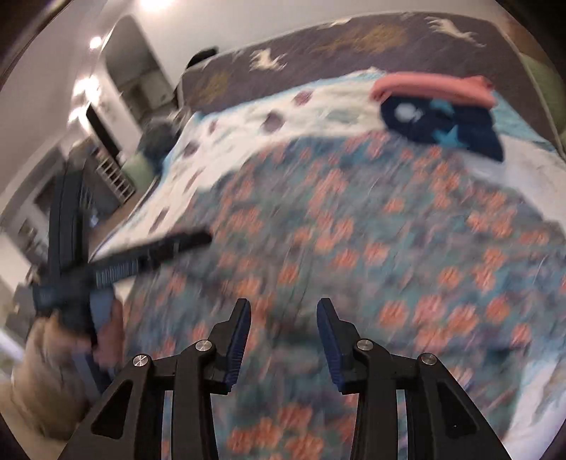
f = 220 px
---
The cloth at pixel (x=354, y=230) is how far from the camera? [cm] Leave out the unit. 18.5
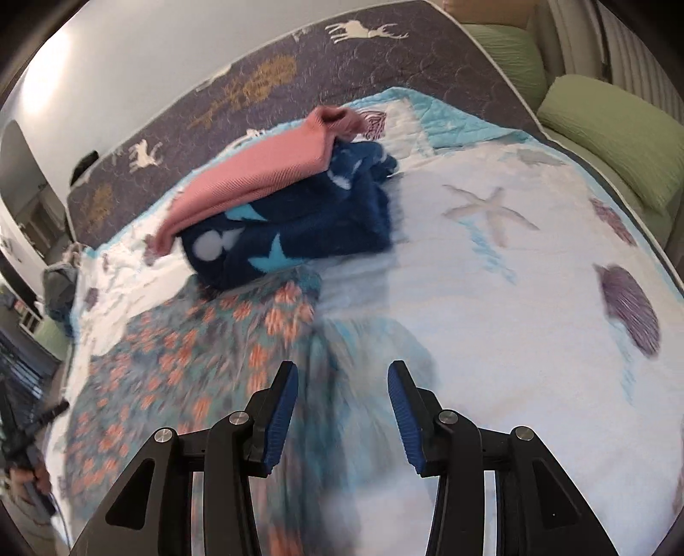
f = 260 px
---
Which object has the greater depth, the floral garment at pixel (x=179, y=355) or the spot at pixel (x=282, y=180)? floral garment at pixel (x=179, y=355)
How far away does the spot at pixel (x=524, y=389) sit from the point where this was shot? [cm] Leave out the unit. 12.2
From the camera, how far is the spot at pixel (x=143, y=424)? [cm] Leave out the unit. 17.6
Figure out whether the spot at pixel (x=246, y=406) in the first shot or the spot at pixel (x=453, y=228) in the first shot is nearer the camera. spot at pixel (x=246, y=406) in the first shot
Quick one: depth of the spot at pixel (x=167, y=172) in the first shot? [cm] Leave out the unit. 99.9
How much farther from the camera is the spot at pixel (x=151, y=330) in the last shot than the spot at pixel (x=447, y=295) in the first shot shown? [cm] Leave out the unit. 14.4
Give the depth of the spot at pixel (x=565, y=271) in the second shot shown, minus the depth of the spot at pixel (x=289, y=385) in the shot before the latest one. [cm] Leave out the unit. 5.9
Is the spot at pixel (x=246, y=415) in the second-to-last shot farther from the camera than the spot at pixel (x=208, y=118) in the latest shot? No.
